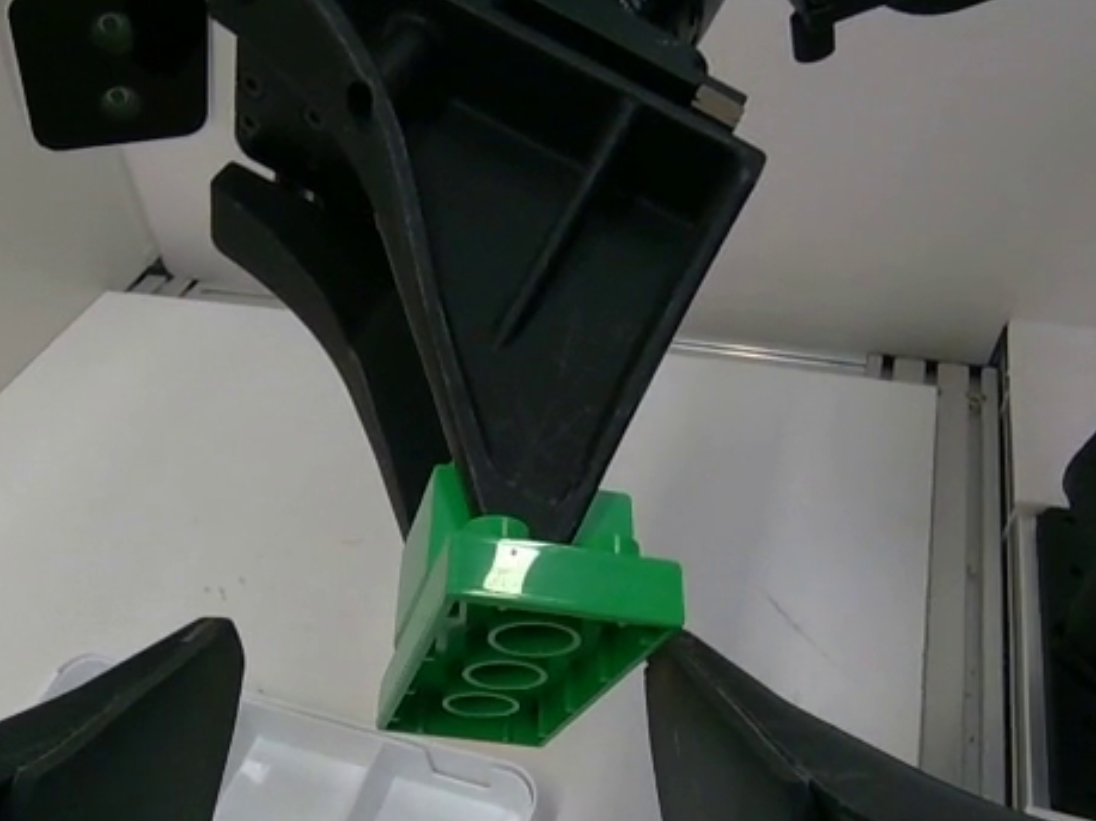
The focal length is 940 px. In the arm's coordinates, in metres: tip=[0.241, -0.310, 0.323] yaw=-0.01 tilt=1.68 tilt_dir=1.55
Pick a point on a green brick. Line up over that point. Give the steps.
Green brick: pixel (515, 625)
Where the gripper would land: (441, 687)
Gap right in the image ≈ 0.014 m
Gap up in the image ≈ -0.007 m (measured in the arm's xy plane; from this camera angle, the point appears above the landing spot)
Image right, in the arm's axes = (cos(yaw), sin(yaw)) = (cos(-0.01), sin(-0.01)) = (1.000, -0.010)
Image up, in the arm's axes = (-sin(yaw), cos(yaw)) = (0.010, 1.000)
Move = gap right * image right + gap up * image up = 0.014 * (1.000, -0.010) + (-0.007) * (0.010, 1.000) = (0.014, -0.007) m
New position = tip + move = (0.241, -0.310) + (0.014, -0.007) = (0.255, -0.317) m
Distance to move = sqrt(0.014^2 + (-0.007)^2) = 0.016 m
Lined up to begin with (within 0.02 m)? 0.016 < 0.02, so yes
